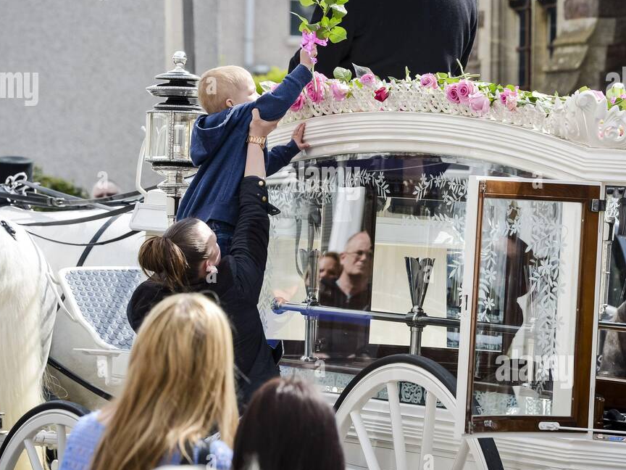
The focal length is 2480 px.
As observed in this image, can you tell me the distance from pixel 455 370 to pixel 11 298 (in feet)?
7.42

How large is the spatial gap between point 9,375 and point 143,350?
190 inches

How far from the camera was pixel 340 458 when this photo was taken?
17.8ft

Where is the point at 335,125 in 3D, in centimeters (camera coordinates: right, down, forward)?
(8, -40, 911)

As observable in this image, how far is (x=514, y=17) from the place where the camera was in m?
31.8

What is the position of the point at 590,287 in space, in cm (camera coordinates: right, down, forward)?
(91, 17, 808)

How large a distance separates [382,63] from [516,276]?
1.76 metres

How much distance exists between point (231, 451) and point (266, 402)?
46 cm

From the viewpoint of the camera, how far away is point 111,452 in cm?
556

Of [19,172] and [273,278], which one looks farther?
[19,172]

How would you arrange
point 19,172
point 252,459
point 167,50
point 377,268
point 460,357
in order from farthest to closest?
point 167,50 → point 19,172 → point 377,268 → point 460,357 → point 252,459

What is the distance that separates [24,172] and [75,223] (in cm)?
310

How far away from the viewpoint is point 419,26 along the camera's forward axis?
32.1ft

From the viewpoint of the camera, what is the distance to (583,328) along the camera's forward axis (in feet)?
26.6

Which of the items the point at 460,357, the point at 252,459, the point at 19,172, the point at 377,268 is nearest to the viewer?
the point at 252,459

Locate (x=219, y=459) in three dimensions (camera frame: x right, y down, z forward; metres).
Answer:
(-0.21, 0.52, 5.70)

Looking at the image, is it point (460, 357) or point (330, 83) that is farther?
point (330, 83)

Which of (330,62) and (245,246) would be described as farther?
(330,62)

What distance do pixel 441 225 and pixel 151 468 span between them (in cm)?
348

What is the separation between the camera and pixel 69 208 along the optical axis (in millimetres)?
13730

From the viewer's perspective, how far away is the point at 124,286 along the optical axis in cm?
1204

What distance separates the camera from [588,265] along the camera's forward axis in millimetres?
8037

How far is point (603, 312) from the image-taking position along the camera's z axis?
9.11 m
